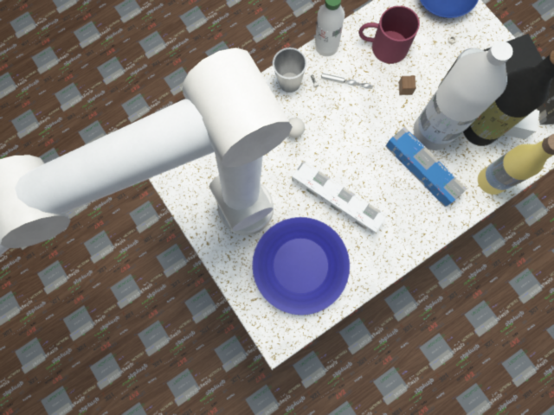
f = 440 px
Check: the mug near <395, 28> nearer than 40 cm to camera?
Answer: nope
Check: the box near <425, 167> nearer than 190 cm to camera?
Answer: yep
Check: the bottle near <329, 28> nearer than 200 cm to camera?
Answer: yep
Check: the spot at pixel <287, 227> nearer than 44 cm to camera?
Answer: nope
Check: the spot at pixel <119, 171> nearer than 30 cm to camera?
Answer: nope
Check: the spot at pixel <372, 301> nearer than 80 cm to camera?
Answer: nope
